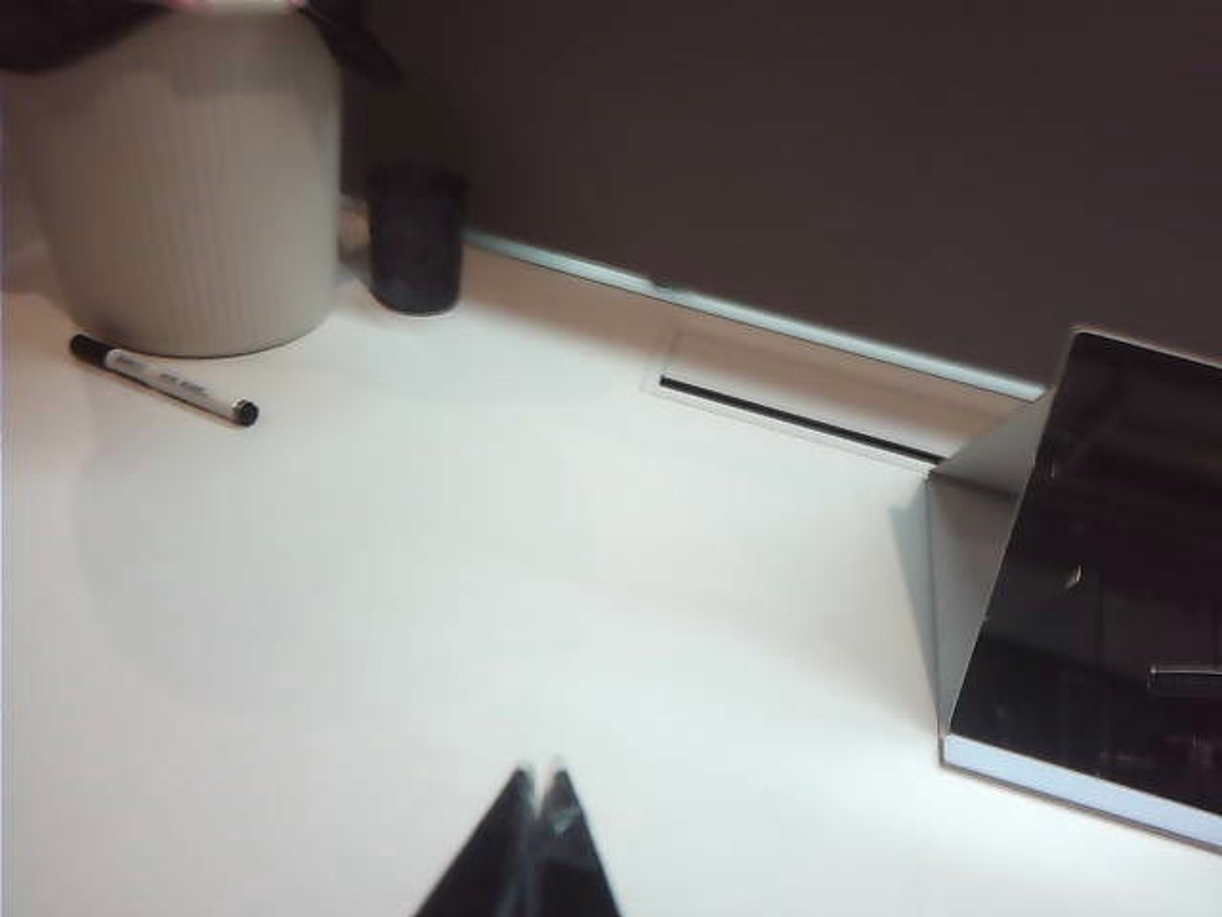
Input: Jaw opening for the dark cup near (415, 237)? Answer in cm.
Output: In reality, the dark cup near (415, 237) is 7.5 centimetres wide.
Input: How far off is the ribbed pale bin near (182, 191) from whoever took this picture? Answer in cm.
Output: The z-distance from the camera to the ribbed pale bin near (182, 191) is 53.1 centimetres.
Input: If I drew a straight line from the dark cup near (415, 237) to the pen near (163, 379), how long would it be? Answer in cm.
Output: The estimated distance from the pen near (163, 379) to the dark cup near (415, 237) is 21.5 centimetres.
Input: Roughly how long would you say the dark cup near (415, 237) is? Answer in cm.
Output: The overall length of the dark cup near (415, 237) works out to 12.1 centimetres.
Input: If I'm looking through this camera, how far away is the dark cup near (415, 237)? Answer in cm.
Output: In camera coordinates, the dark cup near (415, 237) has a depth of 68.4 centimetres.
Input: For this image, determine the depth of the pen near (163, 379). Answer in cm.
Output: The pen near (163, 379) lies at roughly 57.8 centimetres from the camera.
